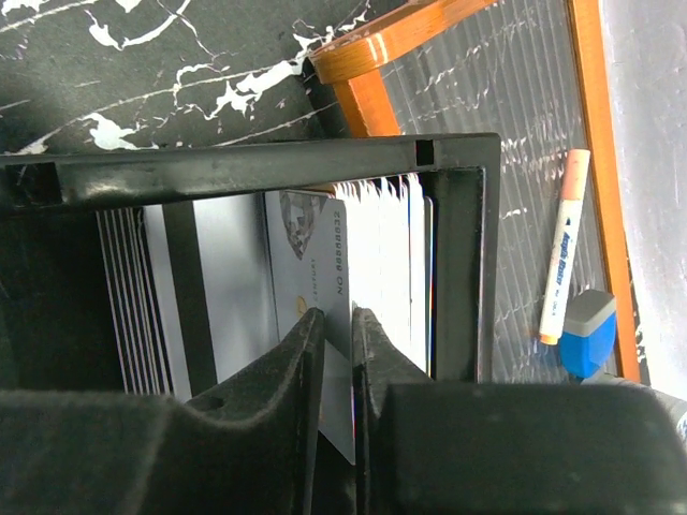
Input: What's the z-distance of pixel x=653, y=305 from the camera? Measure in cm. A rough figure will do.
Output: The depth is 45 cm.
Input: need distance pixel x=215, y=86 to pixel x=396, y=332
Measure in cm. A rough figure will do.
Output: 11 cm
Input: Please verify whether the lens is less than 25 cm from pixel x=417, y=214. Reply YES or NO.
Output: YES
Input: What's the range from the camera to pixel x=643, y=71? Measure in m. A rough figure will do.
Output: Approximately 0.32 m.
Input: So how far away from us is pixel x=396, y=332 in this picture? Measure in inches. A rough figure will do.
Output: Its depth is about 6 in.
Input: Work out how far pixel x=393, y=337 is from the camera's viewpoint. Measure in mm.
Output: Around 156 mm.
